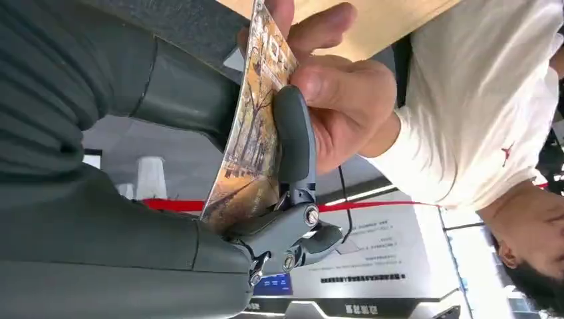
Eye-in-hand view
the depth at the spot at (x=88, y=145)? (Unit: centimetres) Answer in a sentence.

Looking through the camera, the spot at (x=88, y=145) is about 189.0 centimetres away.

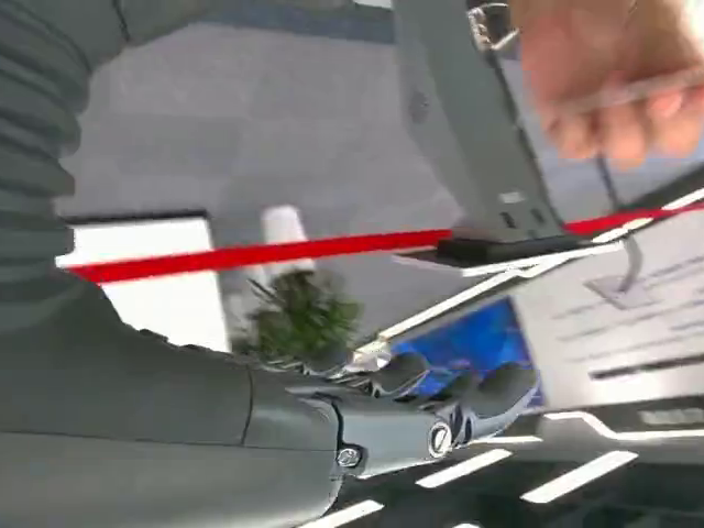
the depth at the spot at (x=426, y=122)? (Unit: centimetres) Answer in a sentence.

Looking through the camera, the spot at (x=426, y=122) is about 122.7 centimetres away.

